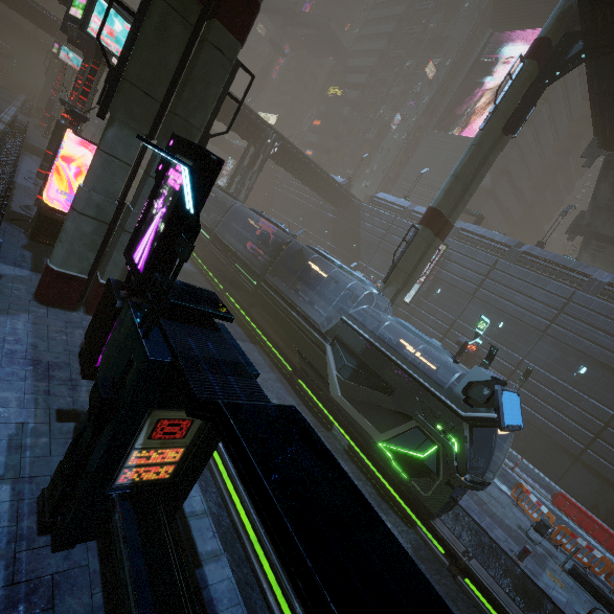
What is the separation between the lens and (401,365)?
1221cm

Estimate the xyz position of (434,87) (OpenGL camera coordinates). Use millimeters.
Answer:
(20123, 34390, -53187)

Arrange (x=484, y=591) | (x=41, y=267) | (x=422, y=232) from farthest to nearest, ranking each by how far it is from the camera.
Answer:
(x=422, y=232) → (x=41, y=267) → (x=484, y=591)

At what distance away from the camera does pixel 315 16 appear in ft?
201

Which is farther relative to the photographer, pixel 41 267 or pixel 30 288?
pixel 41 267

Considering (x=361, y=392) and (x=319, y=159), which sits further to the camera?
(x=319, y=159)

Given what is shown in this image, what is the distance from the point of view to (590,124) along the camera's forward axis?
52.3 meters

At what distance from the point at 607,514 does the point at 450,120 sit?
5176cm

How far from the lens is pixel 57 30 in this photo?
42.6m

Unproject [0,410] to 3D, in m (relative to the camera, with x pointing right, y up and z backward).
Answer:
(-5.71, -1.95, -6.34)

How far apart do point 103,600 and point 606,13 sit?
25.1 meters

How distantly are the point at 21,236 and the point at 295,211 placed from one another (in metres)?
38.6

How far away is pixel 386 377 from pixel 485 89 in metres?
69.7

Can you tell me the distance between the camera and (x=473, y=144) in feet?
56.4

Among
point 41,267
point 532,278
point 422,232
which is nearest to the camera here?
point 41,267

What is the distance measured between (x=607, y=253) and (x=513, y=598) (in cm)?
2885

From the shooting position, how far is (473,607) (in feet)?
31.0

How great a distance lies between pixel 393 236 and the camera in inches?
1400

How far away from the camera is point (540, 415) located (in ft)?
75.6

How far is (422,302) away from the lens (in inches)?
1234

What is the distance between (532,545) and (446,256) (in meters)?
23.4

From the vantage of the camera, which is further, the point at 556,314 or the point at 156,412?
the point at 556,314

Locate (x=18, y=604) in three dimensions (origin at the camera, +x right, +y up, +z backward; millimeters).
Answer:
(-3579, -3696, -4132)
